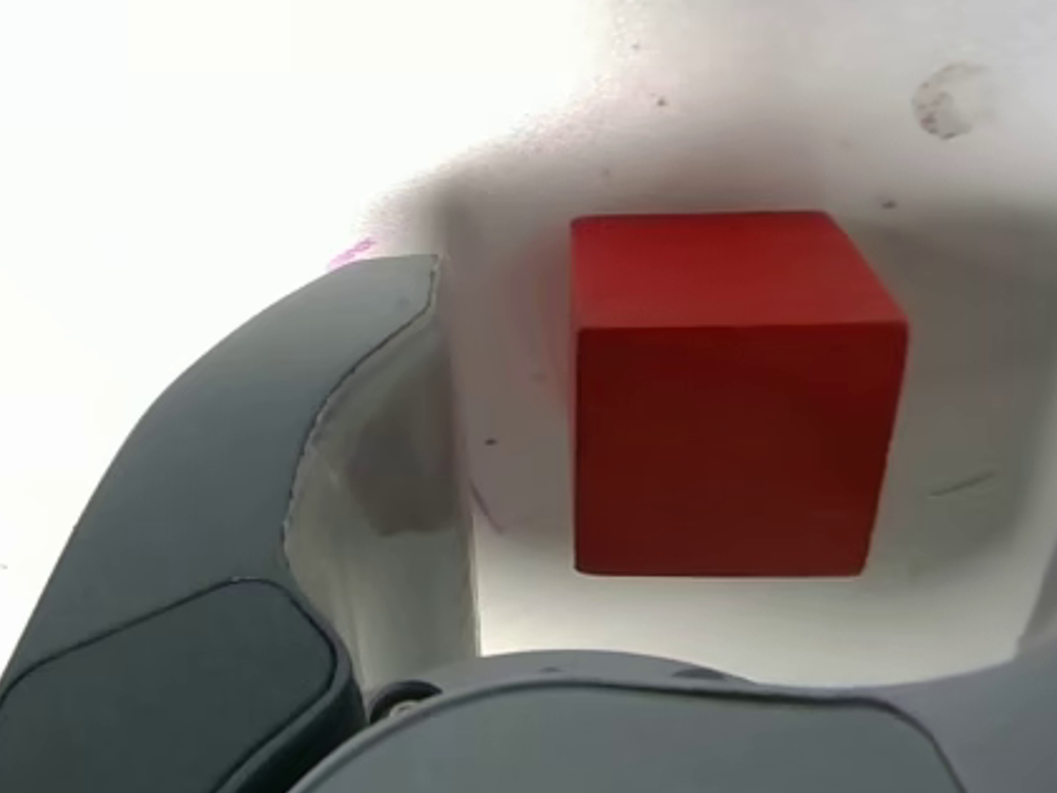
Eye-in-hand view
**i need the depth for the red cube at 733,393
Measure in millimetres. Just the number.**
123

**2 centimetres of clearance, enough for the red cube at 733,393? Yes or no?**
No

